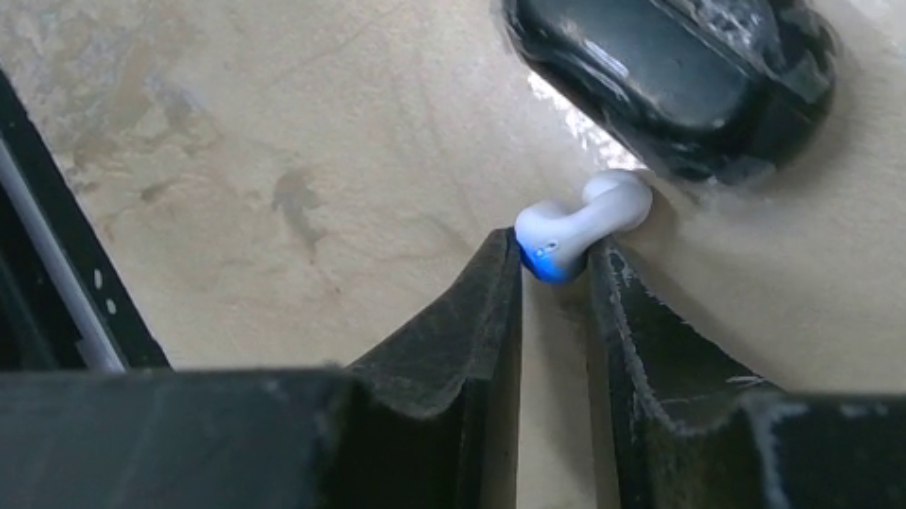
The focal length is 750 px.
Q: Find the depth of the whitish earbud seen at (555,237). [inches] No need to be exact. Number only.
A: 5
